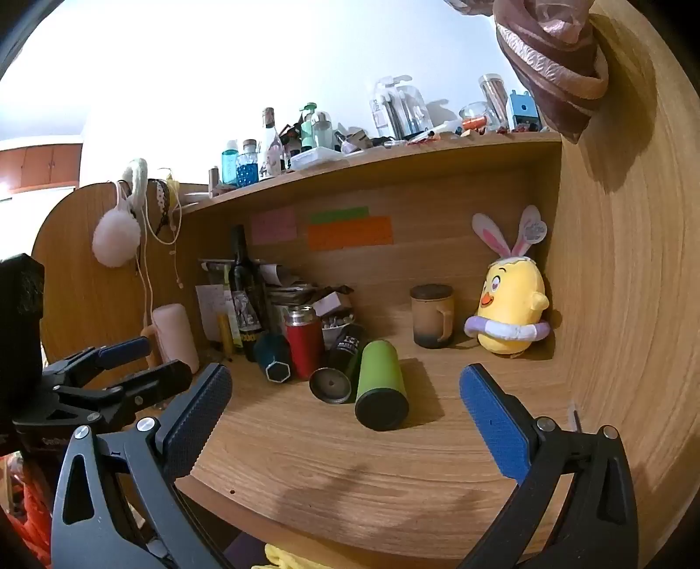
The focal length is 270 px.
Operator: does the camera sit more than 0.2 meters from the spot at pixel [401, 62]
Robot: yes
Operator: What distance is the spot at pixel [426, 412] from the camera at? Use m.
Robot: The range from the camera to the spot at pixel [426, 412] is 0.327 meters.
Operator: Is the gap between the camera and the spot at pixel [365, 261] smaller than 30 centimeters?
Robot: no
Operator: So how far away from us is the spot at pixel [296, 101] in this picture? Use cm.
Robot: In this image, the depth of the spot at pixel [296, 101] is roughly 60.3 centimeters.
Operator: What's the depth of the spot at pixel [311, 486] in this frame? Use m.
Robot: The spot at pixel [311, 486] has a depth from the camera of 0.225 meters.
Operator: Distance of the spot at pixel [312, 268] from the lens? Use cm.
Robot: The spot at pixel [312, 268] has a depth from the camera of 68.0 centimeters.
